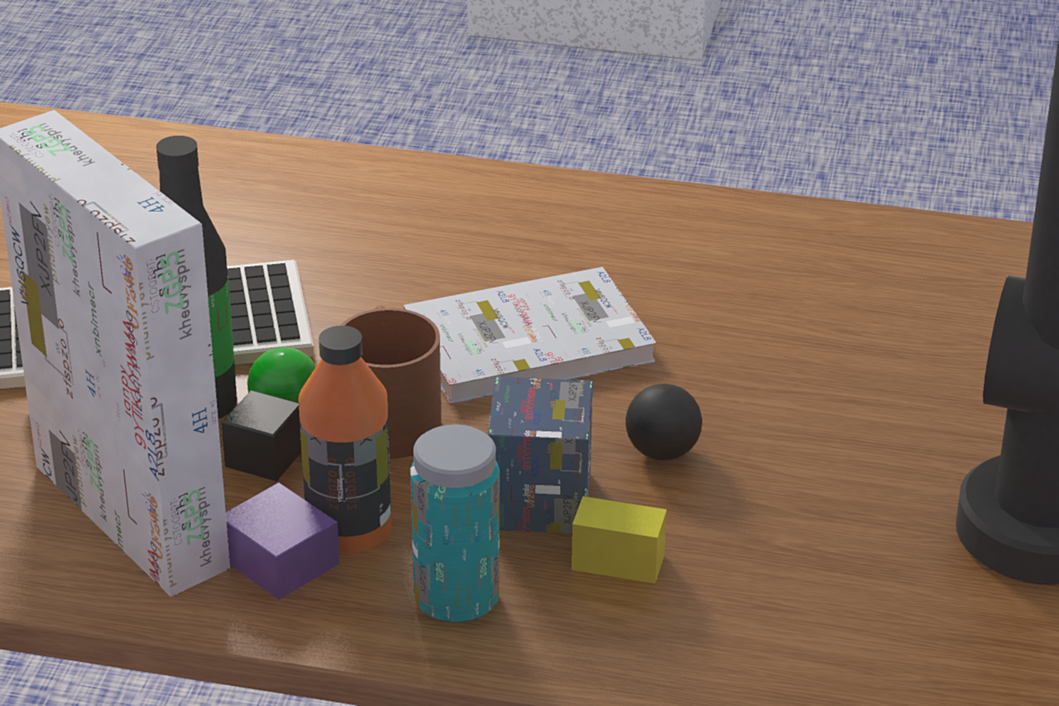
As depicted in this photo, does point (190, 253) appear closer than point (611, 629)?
Yes

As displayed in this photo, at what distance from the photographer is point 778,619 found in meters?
1.71

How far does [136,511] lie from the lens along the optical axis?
1715 mm

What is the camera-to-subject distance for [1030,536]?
1.73 m

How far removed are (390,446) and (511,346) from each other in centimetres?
15.4

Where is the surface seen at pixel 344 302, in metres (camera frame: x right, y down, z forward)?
(-0.154, -0.042, 2.032)

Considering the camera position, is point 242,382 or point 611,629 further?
point 242,382

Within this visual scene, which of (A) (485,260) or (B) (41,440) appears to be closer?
(B) (41,440)

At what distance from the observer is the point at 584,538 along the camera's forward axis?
1730 mm

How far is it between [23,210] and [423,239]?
503mm

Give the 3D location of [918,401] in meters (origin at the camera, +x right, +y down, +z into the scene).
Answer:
(0.307, 0.038, 1.921)

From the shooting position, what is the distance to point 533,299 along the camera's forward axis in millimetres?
2002

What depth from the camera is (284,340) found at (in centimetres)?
196.0

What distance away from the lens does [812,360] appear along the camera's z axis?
196.7 centimetres

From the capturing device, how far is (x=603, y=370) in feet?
6.40

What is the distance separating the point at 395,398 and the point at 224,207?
0.41 m

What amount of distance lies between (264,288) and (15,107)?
426mm

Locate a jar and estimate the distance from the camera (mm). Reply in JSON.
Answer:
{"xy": [455, 523], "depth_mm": 1643}

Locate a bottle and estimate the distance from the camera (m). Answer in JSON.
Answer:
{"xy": [347, 441], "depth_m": 1.706}
